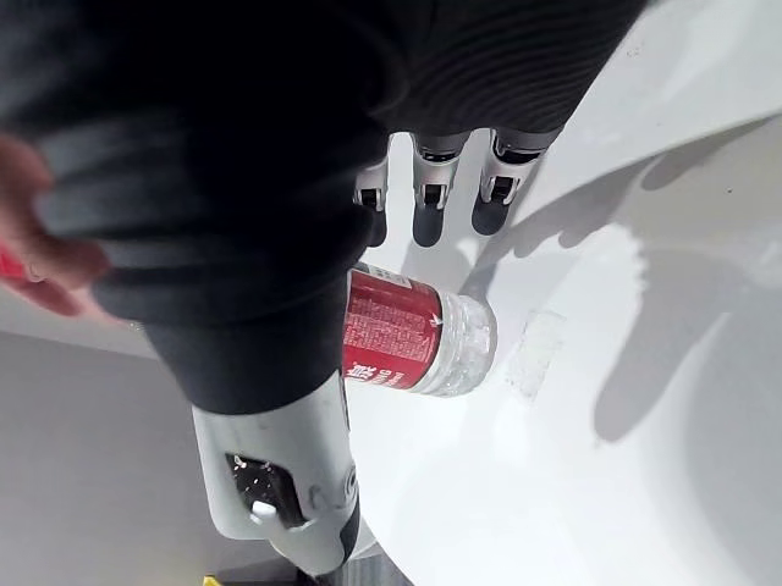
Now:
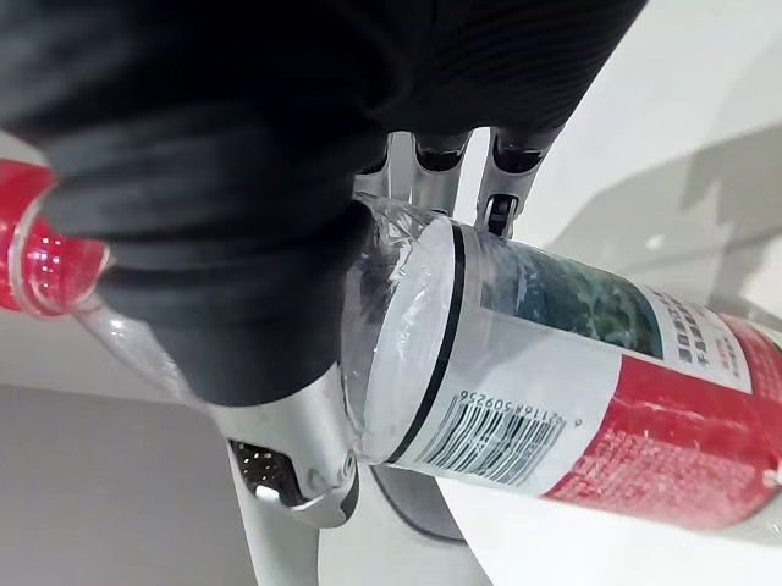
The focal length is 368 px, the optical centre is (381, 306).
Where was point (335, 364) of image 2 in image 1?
on the gripper
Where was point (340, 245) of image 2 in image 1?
on the gripper
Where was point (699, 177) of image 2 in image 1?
[445, 246]
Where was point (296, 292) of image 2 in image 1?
on the gripper
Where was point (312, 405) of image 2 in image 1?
on the gripper
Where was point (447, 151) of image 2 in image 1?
on the gripper
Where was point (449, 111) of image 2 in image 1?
on the gripper
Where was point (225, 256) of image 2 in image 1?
on the gripper
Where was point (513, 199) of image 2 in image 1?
on the gripper
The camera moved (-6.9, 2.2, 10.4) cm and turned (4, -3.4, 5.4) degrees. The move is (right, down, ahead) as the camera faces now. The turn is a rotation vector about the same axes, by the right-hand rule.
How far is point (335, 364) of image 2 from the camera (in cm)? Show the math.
Same point in image 1: it moves with the camera, so can't triangulate
Depth ≈ 6.3 cm
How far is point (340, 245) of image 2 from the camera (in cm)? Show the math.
Same point in image 1: it moves with the camera, so can't triangulate
Depth ≈ 5.2 cm
